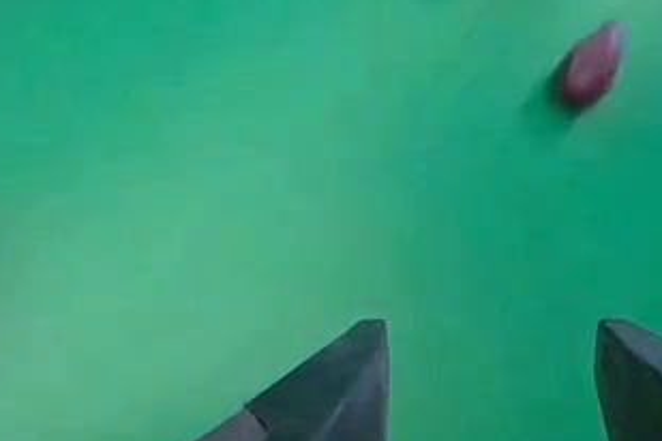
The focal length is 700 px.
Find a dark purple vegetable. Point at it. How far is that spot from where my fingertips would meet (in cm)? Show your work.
Where the fingertips would meet: at (496, 363), depth ~ 11.0 cm
Dark purple vegetable: at (585, 82), depth ~ 30.2 cm
Ahead = object depth - fingertip depth = 30.2 - 11.0 = 19.2 cm
Right of the fingertips ~ 5.7 cm
Down from the fingertips ~ -8.9 cm
Distance = sqrt(ahead**2 + right**2 + down**2) = sqrt(19.2**2 + 5.7**2 + (-8.9)**2) = 21.9 cm
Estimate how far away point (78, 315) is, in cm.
21.7
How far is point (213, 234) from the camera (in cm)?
24.1
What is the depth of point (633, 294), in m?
0.299
